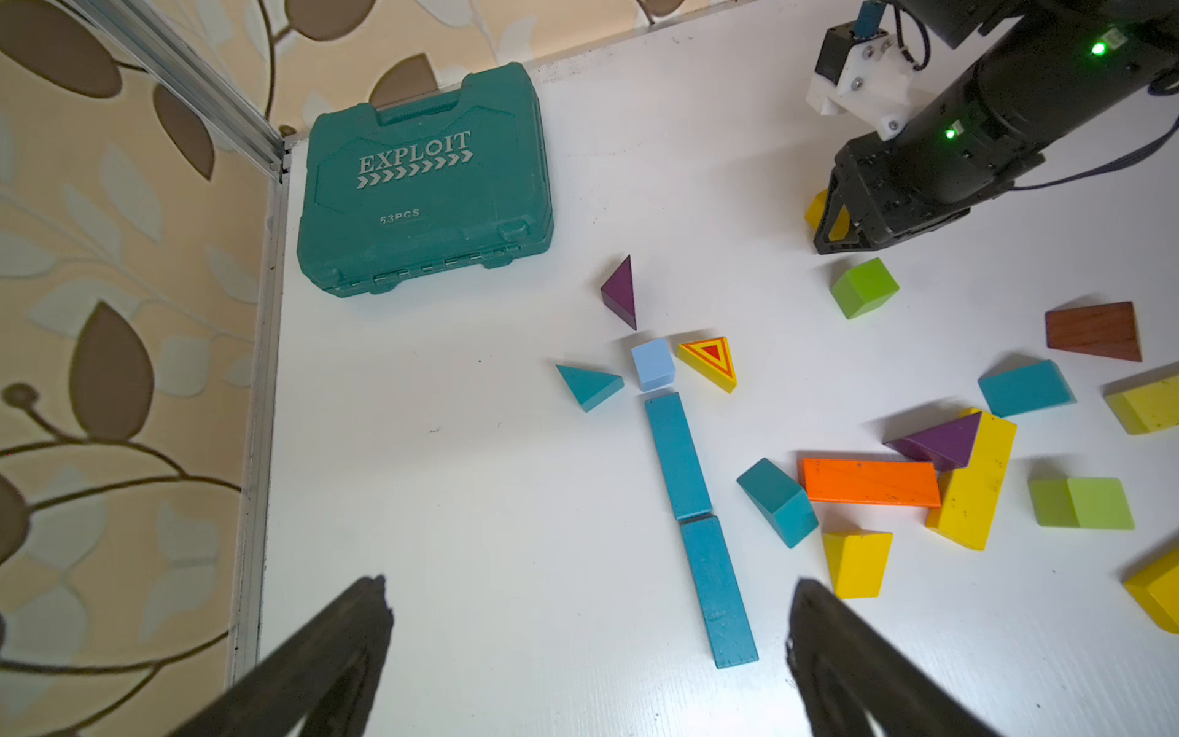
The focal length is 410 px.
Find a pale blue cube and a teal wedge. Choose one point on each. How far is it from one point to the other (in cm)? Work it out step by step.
Pale blue cube: at (655, 363), depth ≈ 33.2 cm
Teal wedge: at (591, 385), depth ≈ 33.6 cm
Difference in the image plane ≈ 5.4 cm
Depth difference = 33.6 − 33.2 = 0.4 cm
Total distance = √(difference in the image plane² + depth difference²) = √(5.4² + 0.4²) = 5.4 cm
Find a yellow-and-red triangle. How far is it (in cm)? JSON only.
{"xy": [710, 360], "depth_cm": 32.8}
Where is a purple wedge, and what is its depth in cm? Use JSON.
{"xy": [621, 290], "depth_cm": 35.7}
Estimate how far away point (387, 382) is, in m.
0.40
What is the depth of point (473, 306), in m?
0.41
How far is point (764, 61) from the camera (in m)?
0.44
